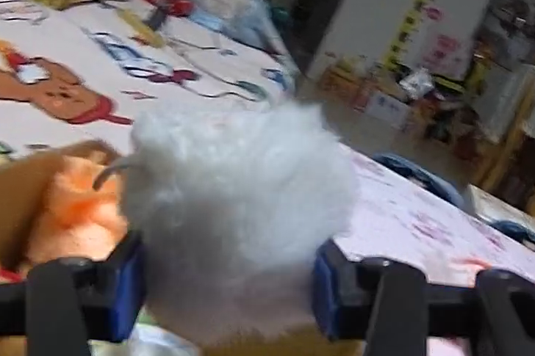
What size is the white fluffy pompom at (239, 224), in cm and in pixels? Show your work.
True size ≈ 5.4 cm
Edge pixels: (233, 110), (246, 334)
Size in pixels = sqrt((246 - 233)^2 + (334 - 110)^2) = 224 px
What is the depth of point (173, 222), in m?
0.122
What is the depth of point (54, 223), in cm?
27.6
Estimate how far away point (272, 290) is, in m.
0.121
